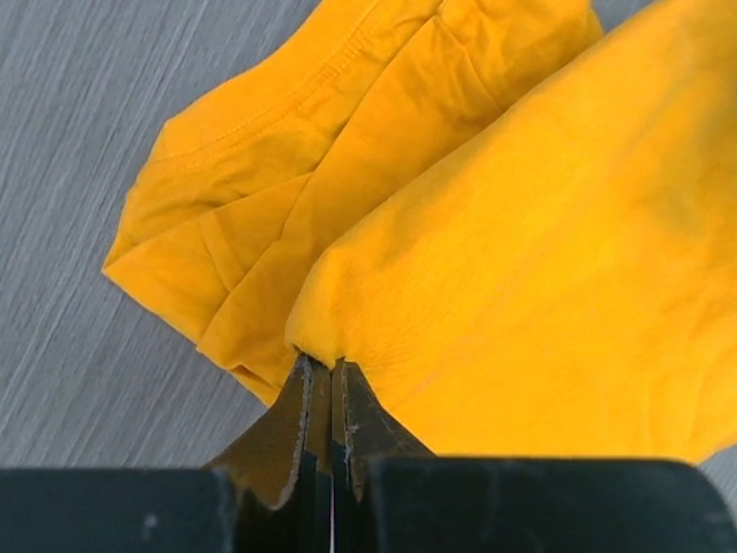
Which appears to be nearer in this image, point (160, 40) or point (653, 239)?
point (653, 239)

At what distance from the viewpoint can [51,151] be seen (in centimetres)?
27.3

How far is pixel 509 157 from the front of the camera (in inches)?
8.20

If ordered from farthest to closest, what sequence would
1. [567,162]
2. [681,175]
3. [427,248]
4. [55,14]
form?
[55,14], [681,175], [567,162], [427,248]

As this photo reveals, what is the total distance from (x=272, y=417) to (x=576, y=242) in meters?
0.170

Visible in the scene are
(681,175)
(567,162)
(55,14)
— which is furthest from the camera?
(55,14)

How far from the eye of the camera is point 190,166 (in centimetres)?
25.9

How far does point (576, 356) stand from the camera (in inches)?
9.63

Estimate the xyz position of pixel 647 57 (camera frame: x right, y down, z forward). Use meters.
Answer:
(0.101, -0.080, 0.218)

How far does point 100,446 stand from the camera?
0.281m

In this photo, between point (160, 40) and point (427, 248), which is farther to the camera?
point (160, 40)

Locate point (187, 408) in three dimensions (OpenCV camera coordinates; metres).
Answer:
(-0.089, 0.065, 0.280)

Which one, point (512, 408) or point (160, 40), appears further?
point (160, 40)

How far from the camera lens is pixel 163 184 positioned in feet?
0.853

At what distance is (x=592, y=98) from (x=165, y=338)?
212 millimetres

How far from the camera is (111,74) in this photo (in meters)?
0.270

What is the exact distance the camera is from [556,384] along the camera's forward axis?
9.62 inches

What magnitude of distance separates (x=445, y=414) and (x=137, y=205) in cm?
16.5

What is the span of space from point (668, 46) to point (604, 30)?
2.20 inches

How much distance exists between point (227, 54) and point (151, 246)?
96mm

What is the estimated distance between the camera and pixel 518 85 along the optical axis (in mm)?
249

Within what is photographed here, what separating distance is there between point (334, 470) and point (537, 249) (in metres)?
0.158

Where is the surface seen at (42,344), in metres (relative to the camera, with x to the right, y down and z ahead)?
(-0.162, 0.034, 0.278)
